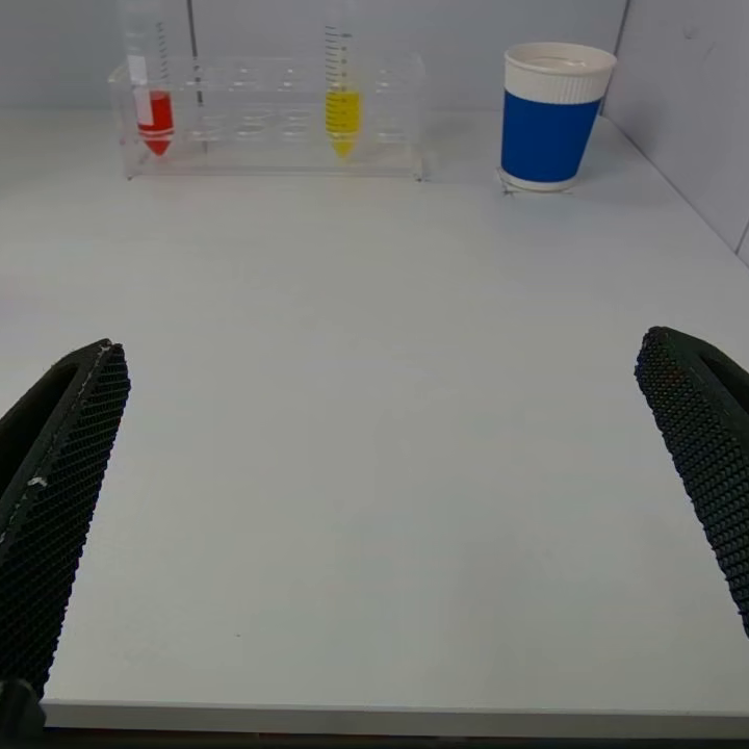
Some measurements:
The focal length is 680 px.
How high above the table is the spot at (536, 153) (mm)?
31
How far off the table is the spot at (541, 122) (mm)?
55
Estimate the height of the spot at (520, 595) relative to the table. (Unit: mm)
0
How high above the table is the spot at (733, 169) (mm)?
41
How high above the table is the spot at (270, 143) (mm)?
23
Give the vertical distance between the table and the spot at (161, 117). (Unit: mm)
45
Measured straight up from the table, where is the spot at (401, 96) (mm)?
49
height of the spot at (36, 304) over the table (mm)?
0
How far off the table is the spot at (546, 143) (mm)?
40
